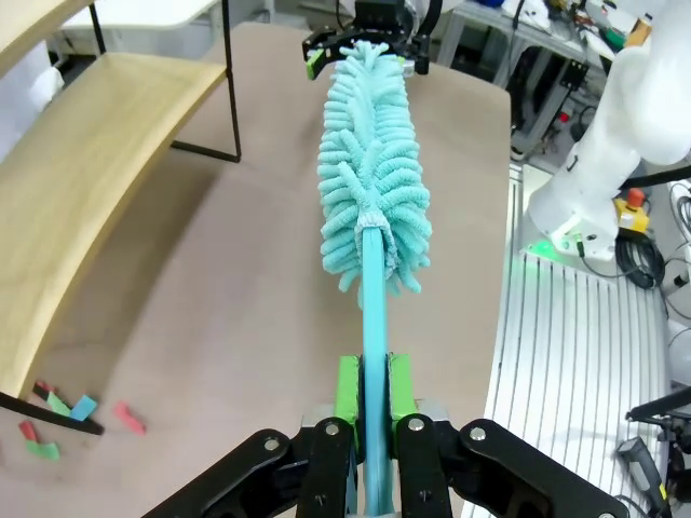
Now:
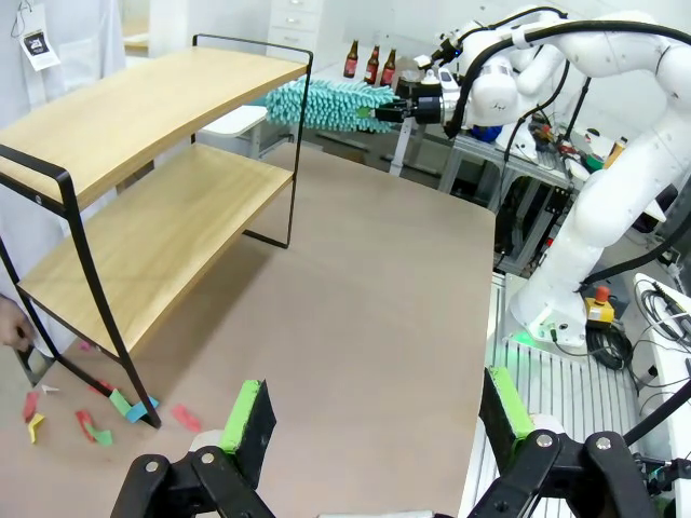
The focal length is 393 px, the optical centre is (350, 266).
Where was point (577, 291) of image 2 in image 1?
[610, 199]
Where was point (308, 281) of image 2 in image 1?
[267, 205]
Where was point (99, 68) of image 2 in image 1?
out of view
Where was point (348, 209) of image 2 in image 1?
[320, 98]
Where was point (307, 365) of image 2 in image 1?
[268, 329]
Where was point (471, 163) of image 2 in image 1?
[474, 29]
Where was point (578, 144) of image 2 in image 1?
[594, 15]
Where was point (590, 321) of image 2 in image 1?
[620, 229]
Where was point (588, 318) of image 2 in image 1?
[619, 227]
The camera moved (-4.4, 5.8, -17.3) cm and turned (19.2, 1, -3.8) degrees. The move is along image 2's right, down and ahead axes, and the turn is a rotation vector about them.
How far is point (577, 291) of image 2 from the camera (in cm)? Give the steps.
Same point in image 1: (610, 199)
Lens distortion: too large to triangulate
Depth ~ 80.7 cm
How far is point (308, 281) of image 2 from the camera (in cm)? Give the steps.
Same point in image 1: (267, 205)
Lens distortion: small
With the camera's turn undone = (267, 205) rotated by (-19.2, -1, 3.8) degrees = (259, 332)
Disparity in y = 332 - 281 = 51 px
Pixels from centre = 332 - 266 = 66 px
Depth = (focal length * move down - pixels from centre * move ahead) / disparity = (393 * 5.8 - 66 * (-17.3)) / 51 = (2279.4 - (-1141.8)) / 51 = 3421.2 / 51 = 67.1 cm
